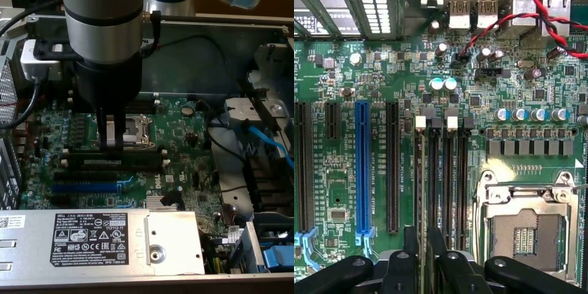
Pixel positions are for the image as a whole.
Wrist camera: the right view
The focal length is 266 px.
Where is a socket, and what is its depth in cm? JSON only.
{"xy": [525, 229], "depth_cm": 19.2}
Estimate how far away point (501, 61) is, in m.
0.186
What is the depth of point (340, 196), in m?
0.191
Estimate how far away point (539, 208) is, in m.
0.188
